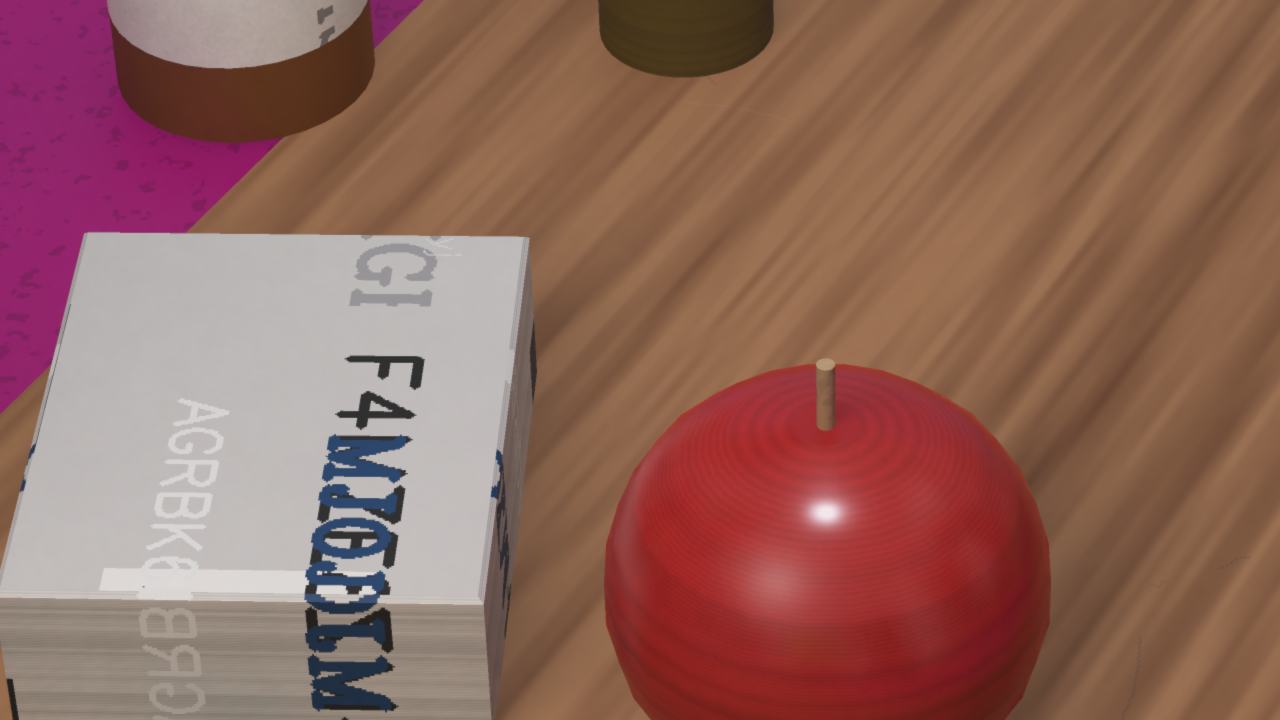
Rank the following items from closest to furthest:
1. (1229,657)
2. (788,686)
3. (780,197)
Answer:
(788,686) < (1229,657) < (780,197)

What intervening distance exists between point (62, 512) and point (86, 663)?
22mm

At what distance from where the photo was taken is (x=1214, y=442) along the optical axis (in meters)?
0.690

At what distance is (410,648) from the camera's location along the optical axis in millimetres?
633

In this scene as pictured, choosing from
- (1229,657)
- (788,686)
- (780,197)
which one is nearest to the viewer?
(788,686)

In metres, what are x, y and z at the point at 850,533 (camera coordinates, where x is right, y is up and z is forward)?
(0.027, -0.022, 0.598)

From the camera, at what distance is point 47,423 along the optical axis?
659 millimetres

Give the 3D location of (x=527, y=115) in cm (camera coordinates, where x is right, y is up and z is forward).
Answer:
(-1.9, 4.0, 76.1)

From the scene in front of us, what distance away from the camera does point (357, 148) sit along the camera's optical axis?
0.756 meters

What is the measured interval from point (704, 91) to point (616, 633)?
16.8 centimetres

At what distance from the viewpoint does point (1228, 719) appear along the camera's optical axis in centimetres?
64.3

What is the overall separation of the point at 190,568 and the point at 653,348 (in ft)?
0.347

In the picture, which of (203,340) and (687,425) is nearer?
(687,425)

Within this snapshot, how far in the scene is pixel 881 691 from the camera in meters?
0.599

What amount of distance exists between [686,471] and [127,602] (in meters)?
0.081

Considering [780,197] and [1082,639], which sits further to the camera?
[780,197]

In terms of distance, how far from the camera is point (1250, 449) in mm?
689

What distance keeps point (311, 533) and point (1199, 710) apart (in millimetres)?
126

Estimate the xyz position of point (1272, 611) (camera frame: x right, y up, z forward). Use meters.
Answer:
(0.090, -0.036, 0.661)

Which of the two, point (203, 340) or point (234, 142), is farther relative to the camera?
point (234, 142)

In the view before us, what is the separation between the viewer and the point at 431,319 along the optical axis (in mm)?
675

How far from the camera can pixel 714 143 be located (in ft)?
2.473

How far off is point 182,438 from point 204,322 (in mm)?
27
